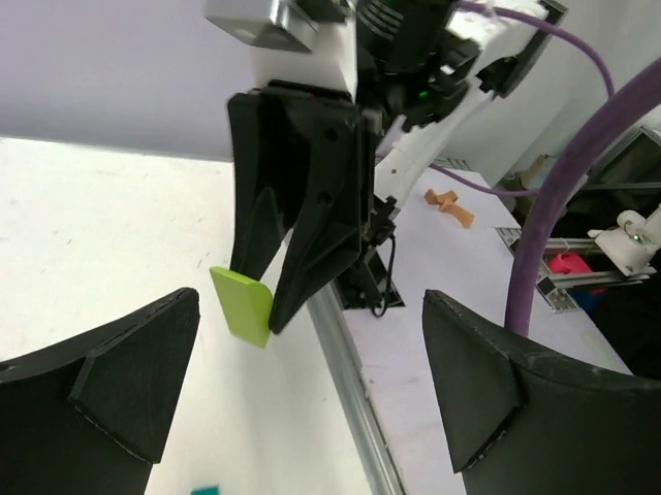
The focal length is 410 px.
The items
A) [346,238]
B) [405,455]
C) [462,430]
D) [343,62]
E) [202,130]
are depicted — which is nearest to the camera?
[462,430]

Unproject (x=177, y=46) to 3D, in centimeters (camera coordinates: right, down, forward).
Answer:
(-22.4, -31.5, 61.8)

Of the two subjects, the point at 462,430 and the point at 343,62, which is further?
the point at 343,62

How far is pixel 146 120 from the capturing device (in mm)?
691

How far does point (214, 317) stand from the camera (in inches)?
20.41

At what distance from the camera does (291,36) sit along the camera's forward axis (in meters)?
0.18

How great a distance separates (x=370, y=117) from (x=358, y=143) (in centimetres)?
1.8

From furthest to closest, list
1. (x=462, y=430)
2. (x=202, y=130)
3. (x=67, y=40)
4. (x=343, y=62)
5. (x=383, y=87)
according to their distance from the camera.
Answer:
(x=202, y=130) > (x=67, y=40) > (x=383, y=87) > (x=343, y=62) > (x=462, y=430)

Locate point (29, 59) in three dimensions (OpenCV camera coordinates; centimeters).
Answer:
(-41.3, -27.1, 56.6)

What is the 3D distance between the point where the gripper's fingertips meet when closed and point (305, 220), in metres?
0.08

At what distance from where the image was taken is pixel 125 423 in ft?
0.32

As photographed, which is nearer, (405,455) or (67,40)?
(405,455)

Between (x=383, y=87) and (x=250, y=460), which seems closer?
(x=383, y=87)

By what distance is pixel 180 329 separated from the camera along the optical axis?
131 mm

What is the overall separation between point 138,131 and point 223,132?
0.15 metres

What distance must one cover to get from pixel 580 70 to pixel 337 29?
43.02 inches

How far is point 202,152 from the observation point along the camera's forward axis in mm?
778

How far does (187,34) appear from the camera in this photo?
24.01 inches

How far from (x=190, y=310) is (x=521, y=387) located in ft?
0.35

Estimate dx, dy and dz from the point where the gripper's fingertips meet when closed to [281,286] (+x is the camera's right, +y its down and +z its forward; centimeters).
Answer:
(-1.8, 0.3, 8.0)

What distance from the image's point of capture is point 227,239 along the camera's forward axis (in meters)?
0.61

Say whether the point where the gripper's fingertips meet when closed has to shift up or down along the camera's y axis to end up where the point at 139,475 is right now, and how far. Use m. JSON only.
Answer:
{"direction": "down", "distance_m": 0.042}

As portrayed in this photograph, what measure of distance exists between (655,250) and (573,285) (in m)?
0.21

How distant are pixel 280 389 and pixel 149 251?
25.4 cm

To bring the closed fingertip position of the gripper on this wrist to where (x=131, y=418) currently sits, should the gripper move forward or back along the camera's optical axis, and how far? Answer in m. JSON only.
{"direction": "back", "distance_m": 0.050}

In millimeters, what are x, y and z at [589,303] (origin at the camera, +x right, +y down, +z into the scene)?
(578, 113, 870)

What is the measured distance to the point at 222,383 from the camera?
1.530 ft
